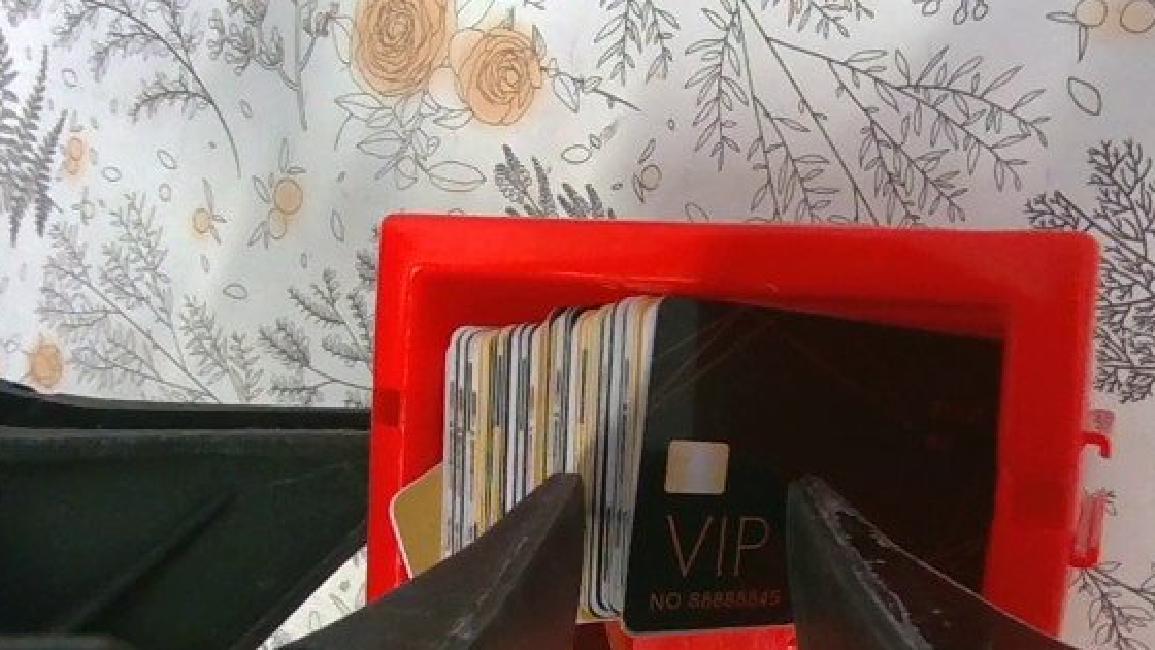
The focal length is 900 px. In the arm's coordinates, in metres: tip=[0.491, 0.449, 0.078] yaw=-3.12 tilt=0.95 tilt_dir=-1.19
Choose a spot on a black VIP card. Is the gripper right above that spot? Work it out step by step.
Black VIP card: pixel (793, 393)
Spot straight below the gripper: (684, 491)
Gap right in the picture ~ 0.020 m
Gap up in the picture ~ 0.017 m
Picture right, in the arm's axes = (cos(yaw), sin(yaw)) = (cos(-3.12), sin(-3.12)) = (-1.000, -0.022)
Picture up, in the arm's axes = (-sin(yaw), cos(yaw)) = (0.022, -1.000)
Move = gap right * picture right + gap up * picture up = 0.020 * (-1.000, -0.022) + 0.017 * (0.022, -1.000) = (-0.020, -0.017) m
Goal = tip + move = (0.491, 0.449) + (-0.020, -0.017) = (0.471, 0.432) m
Length of the move = sqrt((-0.020)**2 + (-0.017)**2) = 0.026 m
Lined up (within 0.02 m)? 0.026 >= 0.02, so no
